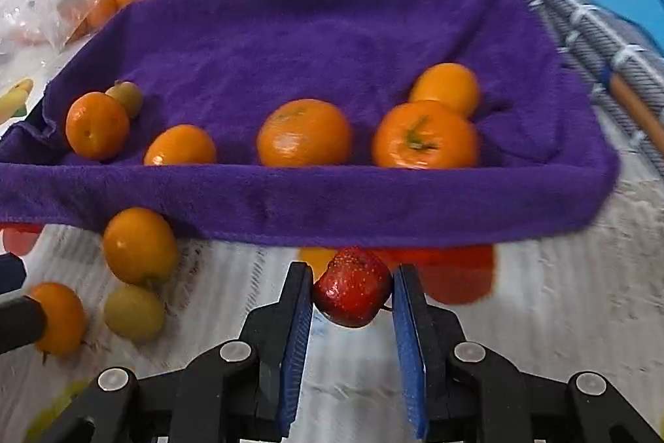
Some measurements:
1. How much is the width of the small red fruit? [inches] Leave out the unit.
0.8
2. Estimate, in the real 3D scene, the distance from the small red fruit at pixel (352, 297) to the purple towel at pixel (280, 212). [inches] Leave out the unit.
2.2
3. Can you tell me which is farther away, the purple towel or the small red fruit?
purple towel
